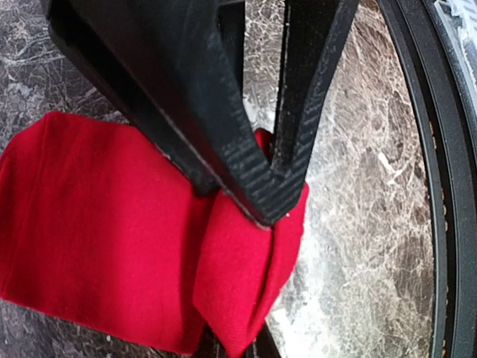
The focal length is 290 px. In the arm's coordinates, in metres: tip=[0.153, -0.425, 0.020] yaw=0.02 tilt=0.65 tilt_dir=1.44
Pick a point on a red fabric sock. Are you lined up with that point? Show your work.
Red fabric sock: pixel (99, 239)
Where the gripper would land if lowered vertically: (231, 314)
Error right in the picture ≈ -0.048 m
Error up in the picture ≈ 0.029 m
Picture right, in the arm's axes = (cos(yaw), sin(yaw)) = (cos(0.02), sin(0.02)) = (1.000, 0.020)
Picture up, in the arm's axes = (-sin(yaw), cos(yaw)) = (-0.020, 1.000)
Move = error right × picture right + error up × picture up = -0.048 × (1.000, 0.020) + 0.029 × (-0.020, 1.000) = (-0.049, 0.028) m
New position = tip + move = (0.153, -0.425) + (-0.049, 0.028) = (0.104, -0.397) m
Length of the move = √((-0.049)² + 0.028²) = 0.056 m
Lined up (within 0.02 m)? 0.056 ≥ 0.02, so no
